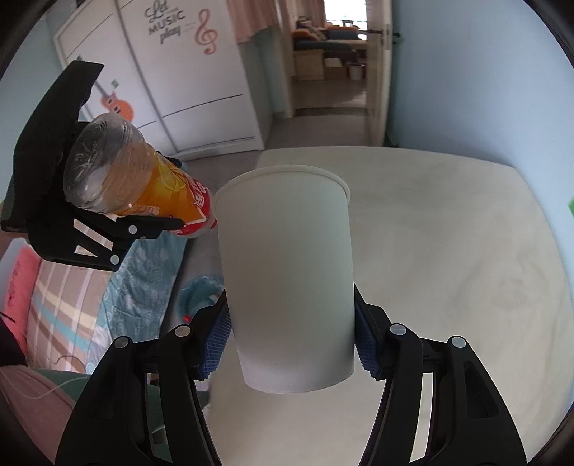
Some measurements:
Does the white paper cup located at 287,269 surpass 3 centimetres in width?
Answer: Yes
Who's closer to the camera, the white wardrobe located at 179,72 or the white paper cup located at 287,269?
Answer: The white paper cup
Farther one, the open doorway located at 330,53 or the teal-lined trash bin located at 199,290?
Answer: The open doorway
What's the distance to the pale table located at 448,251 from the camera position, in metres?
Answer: 0.250 metres
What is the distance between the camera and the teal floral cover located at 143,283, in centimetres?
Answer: 77.6 centimetres
